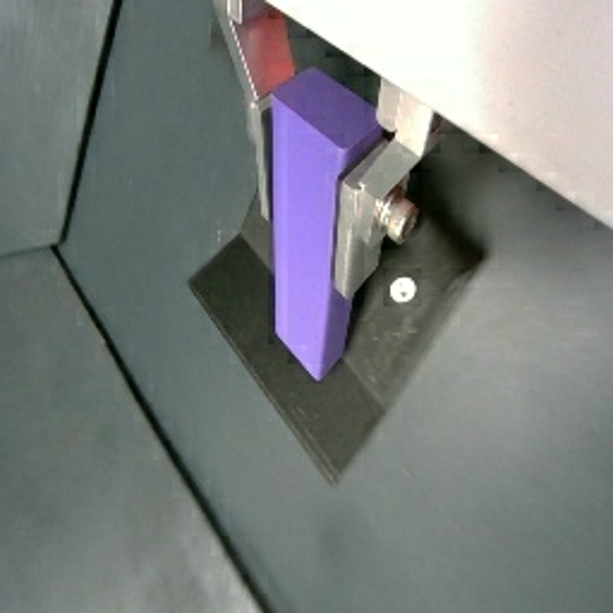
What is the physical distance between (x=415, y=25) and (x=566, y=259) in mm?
126

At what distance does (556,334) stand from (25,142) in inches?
15.27

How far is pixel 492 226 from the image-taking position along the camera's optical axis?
169 millimetres

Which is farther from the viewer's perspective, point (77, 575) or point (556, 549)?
point (77, 575)

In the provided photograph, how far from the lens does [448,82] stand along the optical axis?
2.79 inches

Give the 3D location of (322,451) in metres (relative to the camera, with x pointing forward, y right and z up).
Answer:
(0.188, 0.011, -0.055)

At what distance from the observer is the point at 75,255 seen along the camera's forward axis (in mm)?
348

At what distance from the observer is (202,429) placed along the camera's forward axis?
28.2cm

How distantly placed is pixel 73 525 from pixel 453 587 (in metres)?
0.263

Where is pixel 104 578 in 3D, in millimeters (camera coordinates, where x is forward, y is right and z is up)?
(264, -139, -145)

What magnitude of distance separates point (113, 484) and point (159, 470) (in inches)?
1.38

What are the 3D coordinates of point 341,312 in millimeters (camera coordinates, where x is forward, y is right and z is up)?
(171, 19, -2)

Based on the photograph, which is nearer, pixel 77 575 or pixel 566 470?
pixel 566 470

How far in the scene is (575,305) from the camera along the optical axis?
15.5 cm

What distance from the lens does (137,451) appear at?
294 mm

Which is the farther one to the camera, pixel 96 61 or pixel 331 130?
pixel 96 61

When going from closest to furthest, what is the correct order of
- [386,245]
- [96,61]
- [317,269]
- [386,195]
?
1. [386,195]
2. [317,269]
3. [386,245]
4. [96,61]

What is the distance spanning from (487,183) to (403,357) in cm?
7.2

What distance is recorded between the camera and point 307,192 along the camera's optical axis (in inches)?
5.24

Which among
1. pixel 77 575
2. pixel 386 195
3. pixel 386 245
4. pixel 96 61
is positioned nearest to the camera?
pixel 386 195

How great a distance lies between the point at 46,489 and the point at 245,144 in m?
0.248

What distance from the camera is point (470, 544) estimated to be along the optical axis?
18.7 centimetres

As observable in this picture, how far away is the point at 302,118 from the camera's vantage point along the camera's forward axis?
0.120 metres
